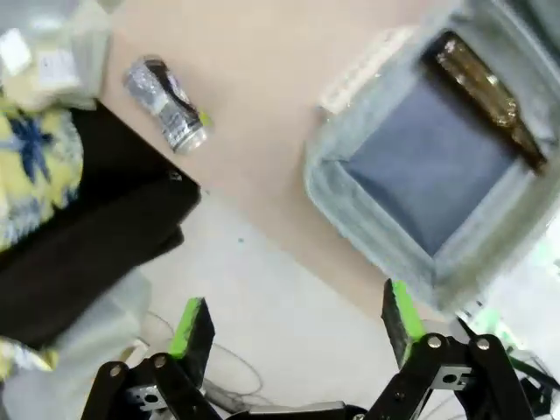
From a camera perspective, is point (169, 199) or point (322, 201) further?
point (169, 199)

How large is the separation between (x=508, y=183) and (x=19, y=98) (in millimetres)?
557

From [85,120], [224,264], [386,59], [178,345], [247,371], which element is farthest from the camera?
[247,371]

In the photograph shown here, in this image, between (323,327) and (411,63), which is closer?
(411,63)

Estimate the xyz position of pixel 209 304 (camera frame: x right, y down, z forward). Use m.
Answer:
(-0.337, 0.428, 1.456)

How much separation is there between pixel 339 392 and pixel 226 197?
1574 millimetres

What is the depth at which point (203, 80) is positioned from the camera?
336 mm

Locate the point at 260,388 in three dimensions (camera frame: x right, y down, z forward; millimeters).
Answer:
(-109, 962, 1582)

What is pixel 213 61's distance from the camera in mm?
329

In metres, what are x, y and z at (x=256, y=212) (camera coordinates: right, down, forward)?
(-0.027, -0.003, 0.369)

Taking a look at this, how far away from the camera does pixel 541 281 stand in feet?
1.477

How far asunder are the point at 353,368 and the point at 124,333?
1.350 metres

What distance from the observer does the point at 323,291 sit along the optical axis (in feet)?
4.475

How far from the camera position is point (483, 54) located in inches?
11.05

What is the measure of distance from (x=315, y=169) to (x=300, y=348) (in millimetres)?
1389

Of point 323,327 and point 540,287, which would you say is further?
point 323,327

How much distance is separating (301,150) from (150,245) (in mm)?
287

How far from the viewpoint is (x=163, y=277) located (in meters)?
1.449

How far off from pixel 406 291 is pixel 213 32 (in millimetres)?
337

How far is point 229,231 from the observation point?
1.342 m

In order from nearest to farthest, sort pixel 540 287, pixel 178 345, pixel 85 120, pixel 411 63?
pixel 178 345 < pixel 411 63 < pixel 85 120 < pixel 540 287

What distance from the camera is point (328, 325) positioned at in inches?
55.41

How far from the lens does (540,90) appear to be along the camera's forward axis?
258 mm
